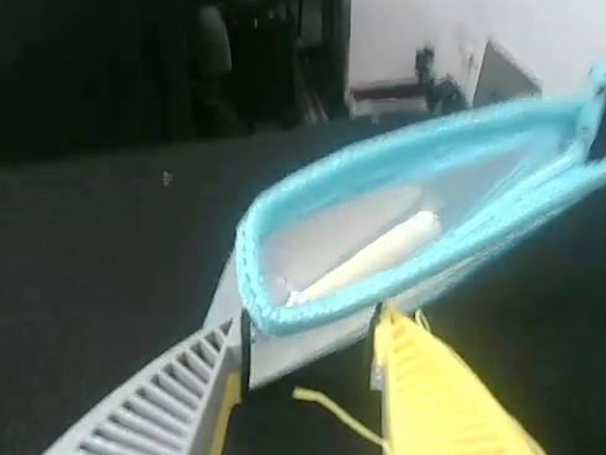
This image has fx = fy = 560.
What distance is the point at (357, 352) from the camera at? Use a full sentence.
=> Relative to the camera, the point at (357, 352) sits at a depth of 33.9 cm.
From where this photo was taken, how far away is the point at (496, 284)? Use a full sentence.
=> The estimated depth of the point at (496, 284) from the camera is 37.6 cm.
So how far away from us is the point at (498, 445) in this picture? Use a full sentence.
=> The point at (498, 445) is at a depth of 9.0 cm.
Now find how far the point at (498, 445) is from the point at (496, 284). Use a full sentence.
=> The actual distance between the point at (496, 284) and the point at (498, 445) is close to 30.3 cm.
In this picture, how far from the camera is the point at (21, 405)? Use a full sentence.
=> From the viewpoint of this photo, the point at (21, 405) is 32.4 cm away.
